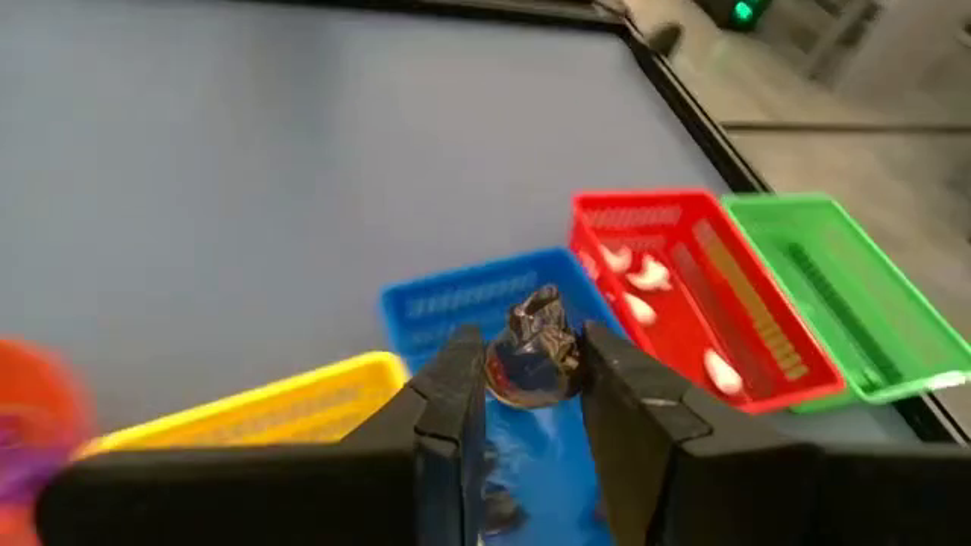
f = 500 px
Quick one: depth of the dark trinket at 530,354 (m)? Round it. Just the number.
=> 0.10
